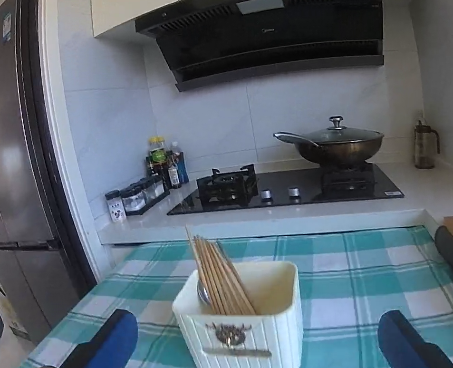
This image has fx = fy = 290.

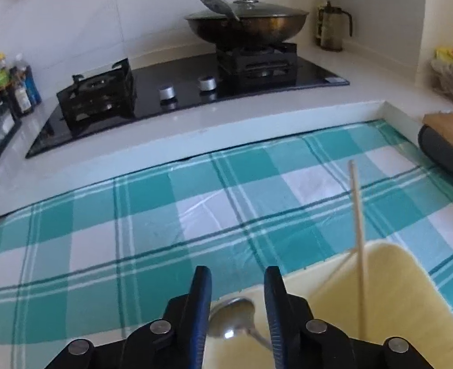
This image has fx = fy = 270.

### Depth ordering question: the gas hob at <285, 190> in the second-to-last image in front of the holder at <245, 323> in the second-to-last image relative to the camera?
no

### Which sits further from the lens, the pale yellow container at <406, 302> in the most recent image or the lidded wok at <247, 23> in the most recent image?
lidded wok

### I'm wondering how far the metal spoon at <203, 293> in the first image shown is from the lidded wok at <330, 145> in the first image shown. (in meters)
0.600

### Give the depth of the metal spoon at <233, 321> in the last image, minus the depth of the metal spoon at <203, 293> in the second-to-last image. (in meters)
-0.271

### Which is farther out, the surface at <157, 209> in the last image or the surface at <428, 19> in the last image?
surface at <428, 19> in the last image

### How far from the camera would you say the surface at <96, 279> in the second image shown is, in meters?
0.306

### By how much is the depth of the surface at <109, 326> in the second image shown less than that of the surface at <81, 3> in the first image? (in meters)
0.618

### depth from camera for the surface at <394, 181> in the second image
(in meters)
0.394

